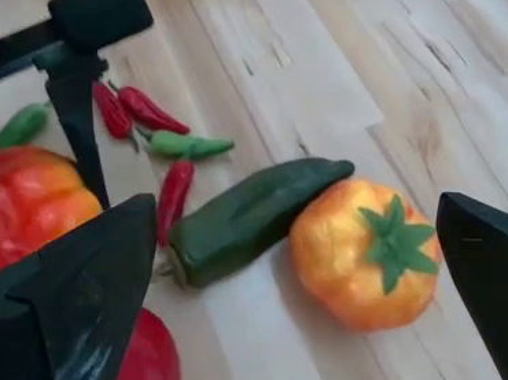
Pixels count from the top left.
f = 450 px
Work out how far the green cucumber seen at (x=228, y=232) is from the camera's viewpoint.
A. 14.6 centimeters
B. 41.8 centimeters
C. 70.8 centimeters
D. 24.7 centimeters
D
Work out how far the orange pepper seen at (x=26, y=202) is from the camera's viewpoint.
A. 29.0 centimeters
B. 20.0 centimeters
B
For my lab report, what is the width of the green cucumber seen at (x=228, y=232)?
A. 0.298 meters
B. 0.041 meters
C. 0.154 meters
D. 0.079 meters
B
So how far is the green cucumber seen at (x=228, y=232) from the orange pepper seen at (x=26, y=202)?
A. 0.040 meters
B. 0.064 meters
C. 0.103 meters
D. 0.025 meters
C
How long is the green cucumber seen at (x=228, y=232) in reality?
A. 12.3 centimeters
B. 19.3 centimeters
A
